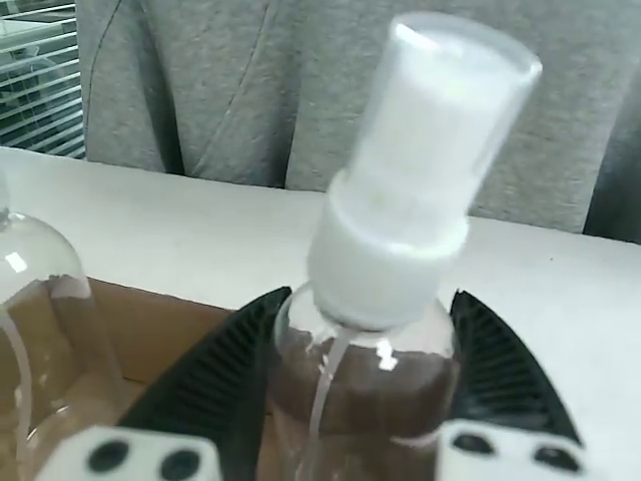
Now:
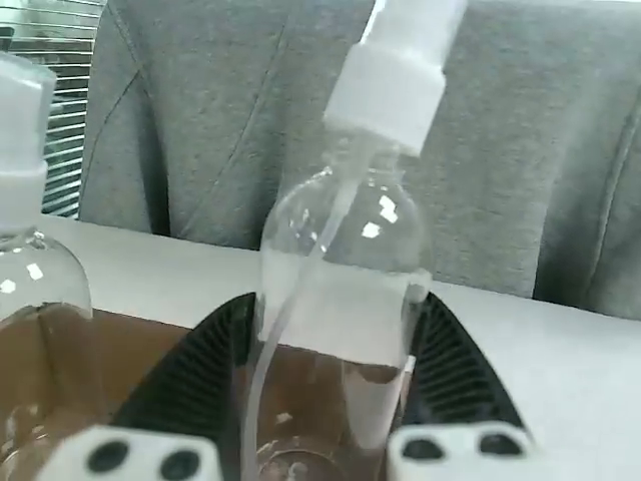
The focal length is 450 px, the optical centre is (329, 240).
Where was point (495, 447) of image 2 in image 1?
on the gripper
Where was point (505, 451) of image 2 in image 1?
on the gripper
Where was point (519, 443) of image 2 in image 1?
on the gripper
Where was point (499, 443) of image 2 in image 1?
on the gripper
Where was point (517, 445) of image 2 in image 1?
on the gripper
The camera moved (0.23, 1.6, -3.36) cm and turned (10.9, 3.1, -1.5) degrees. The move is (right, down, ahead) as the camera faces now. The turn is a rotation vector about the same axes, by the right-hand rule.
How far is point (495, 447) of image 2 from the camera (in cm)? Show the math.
Same point in image 1: it moves with the camera, so can't triangulate
Estimated depth: about 7.6 cm
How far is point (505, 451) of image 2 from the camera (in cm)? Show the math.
Same point in image 1: it moves with the camera, so can't triangulate
Estimated depth: about 7.5 cm
